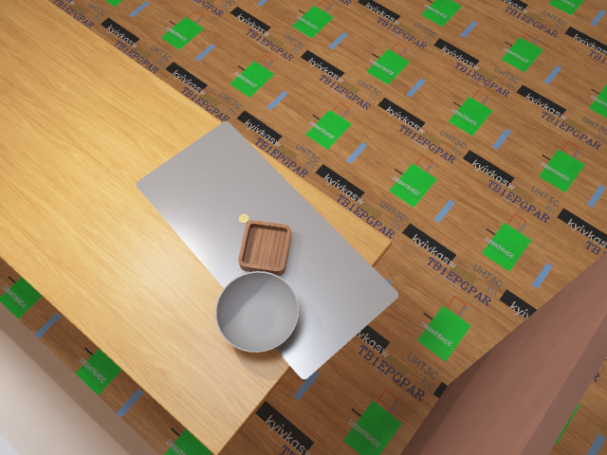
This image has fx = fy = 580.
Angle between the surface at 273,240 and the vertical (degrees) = 90
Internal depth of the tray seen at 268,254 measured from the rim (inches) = 0.8
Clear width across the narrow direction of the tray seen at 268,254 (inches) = 3.3
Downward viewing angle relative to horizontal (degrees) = 65
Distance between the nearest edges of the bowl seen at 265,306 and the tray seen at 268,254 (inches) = 0.8
